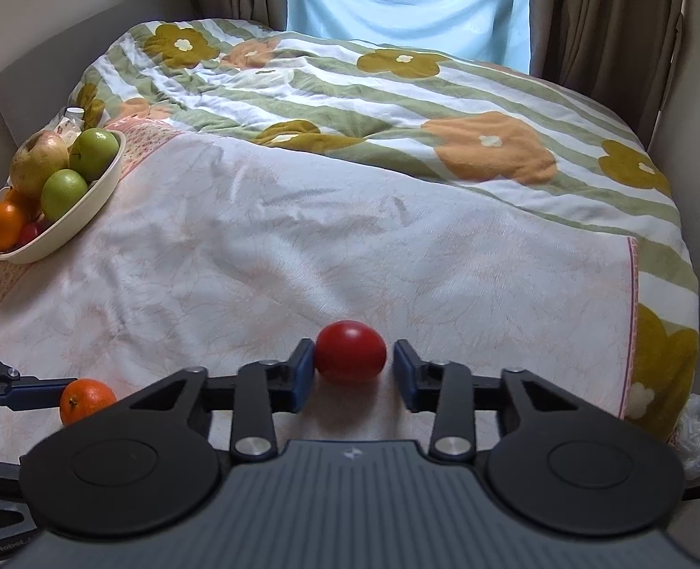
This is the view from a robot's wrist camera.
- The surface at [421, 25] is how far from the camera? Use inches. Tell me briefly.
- The range from the camera to the surface at [421, 25] is 42.3 in.
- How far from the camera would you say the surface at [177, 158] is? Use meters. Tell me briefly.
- The z-distance from the camera to the surface at [177, 158] is 0.289 m.
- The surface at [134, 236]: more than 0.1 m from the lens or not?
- yes
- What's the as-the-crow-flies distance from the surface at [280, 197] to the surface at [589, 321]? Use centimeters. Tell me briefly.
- The 3D distance between the surface at [280, 197] and the surface at [589, 321] comes to 22.3 cm.
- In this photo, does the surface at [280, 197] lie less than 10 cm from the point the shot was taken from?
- no
